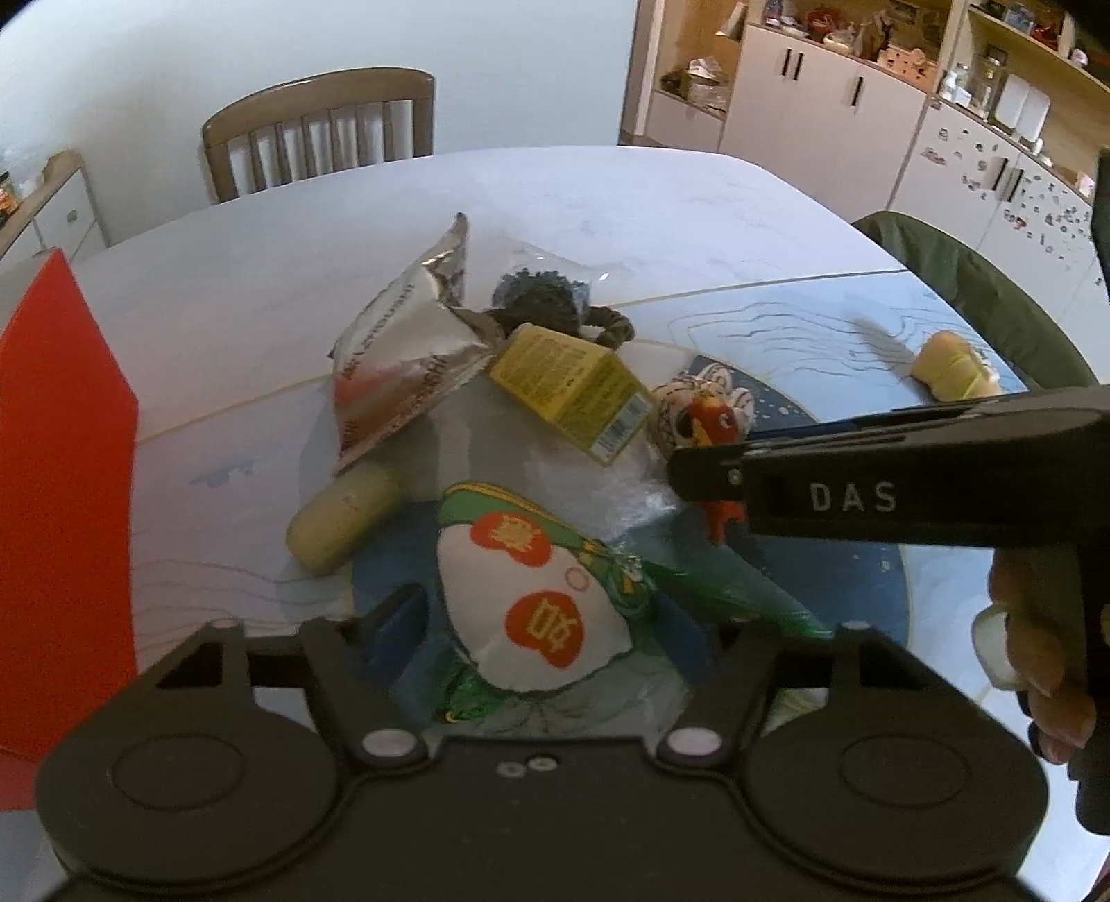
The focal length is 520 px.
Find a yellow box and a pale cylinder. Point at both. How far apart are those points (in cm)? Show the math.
Yellow box: pixel (576, 386), depth ≈ 16.6 cm
Pale cylinder: pixel (340, 517), depth ≈ 17.8 cm
Difference across the image ≈ 9.5 cm
Depth difference = 17.8 - 16.6 = 1.2 cm
Total distance = √(difference across the image² + depth difference²) = √(9.5² + 1.2²) = 9.6 cm
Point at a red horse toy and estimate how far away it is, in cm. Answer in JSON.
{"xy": [715, 424], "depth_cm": 18.8}
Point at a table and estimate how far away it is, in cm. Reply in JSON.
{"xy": [625, 209], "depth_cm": 38.4}
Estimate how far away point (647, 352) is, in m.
0.271
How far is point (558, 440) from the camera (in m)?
0.227
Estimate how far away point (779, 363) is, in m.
0.279
